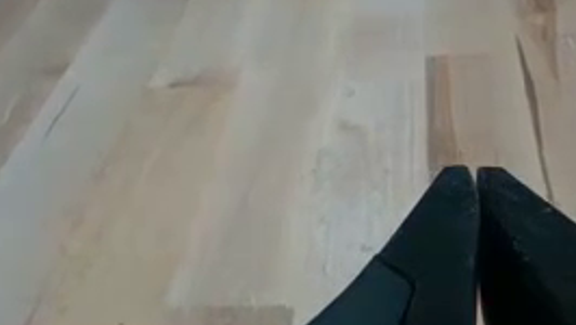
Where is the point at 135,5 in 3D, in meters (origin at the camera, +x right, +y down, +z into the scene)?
(-0.082, -0.087, 0.404)

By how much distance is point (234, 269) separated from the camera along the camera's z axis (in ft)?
0.834

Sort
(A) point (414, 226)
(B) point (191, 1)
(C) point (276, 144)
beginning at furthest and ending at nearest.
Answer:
(B) point (191, 1), (C) point (276, 144), (A) point (414, 226)

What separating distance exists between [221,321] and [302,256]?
0.034 meters

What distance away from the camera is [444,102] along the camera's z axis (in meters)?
0.298

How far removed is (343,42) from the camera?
345mm

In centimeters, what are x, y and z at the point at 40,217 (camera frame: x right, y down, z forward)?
(-9.2, 2.0, 29.3)

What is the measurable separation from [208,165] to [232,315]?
7.5 centimetres

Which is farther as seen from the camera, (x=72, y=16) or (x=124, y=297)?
(x=72, y=16)

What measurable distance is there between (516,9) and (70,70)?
222mm

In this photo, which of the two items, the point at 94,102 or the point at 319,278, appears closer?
the point at 319,278

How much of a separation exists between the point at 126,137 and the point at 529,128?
6.70 inches

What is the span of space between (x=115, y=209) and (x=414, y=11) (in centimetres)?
17.3

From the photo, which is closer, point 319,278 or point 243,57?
point 319,278

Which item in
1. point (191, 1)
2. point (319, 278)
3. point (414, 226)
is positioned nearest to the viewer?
point (414, 226)

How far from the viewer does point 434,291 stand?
0.068 meters

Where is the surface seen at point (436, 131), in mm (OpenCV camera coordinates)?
(61, -13, 285)

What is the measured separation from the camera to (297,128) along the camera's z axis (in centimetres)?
30.3

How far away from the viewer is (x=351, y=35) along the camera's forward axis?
1.139ft

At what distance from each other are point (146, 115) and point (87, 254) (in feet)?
0.250

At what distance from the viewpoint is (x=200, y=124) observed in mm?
317

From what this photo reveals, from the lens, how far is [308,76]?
0.329 metres

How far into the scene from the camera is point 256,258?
0.255 meters
